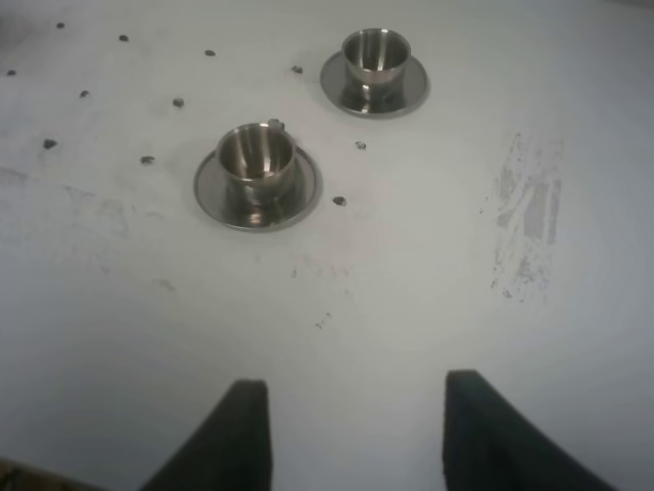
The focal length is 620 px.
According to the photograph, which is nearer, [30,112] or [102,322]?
[102,322]

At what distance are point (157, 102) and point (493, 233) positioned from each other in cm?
30.4

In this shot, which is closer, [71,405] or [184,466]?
[184,466]

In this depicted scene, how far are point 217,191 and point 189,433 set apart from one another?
182mm

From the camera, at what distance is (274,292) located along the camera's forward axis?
0.428 metres

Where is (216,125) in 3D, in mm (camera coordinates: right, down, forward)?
(-96, -103, 527)

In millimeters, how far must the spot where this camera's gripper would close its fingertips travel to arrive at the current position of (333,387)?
273

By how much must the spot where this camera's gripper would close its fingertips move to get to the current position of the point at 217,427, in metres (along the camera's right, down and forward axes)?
(-0.020, -0.002, -0.024)

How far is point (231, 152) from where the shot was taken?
465 millimetres

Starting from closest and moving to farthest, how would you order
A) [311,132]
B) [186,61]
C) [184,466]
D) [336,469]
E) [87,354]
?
[184,466]
[336,469]
[87,354]
[311,132]
[186,61]

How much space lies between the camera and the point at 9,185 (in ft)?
1.586

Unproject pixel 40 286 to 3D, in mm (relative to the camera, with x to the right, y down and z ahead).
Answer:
(-197, 27, 429)

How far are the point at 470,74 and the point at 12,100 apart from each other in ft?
1.325

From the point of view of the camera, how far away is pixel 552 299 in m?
0.428

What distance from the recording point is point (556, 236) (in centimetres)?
45.9

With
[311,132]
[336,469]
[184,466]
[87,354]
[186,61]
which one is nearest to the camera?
[184,466]

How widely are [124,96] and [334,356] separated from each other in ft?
1.013

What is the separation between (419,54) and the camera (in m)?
0.589

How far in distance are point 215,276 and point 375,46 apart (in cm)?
25.2

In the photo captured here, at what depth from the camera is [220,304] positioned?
422 mm

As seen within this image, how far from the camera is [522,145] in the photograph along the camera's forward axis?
0.516m

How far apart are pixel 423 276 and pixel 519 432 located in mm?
348

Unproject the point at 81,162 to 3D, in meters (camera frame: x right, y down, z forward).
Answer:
(-0.197, -0.067, 0.499)

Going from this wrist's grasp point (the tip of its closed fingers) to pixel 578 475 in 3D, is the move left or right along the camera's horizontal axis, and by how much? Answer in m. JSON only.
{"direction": "right", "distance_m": 0.030}

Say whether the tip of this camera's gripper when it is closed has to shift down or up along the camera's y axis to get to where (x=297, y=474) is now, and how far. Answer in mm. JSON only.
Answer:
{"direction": "down", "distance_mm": 99}

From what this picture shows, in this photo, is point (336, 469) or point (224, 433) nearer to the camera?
point (224, 433)

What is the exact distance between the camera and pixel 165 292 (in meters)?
0.427
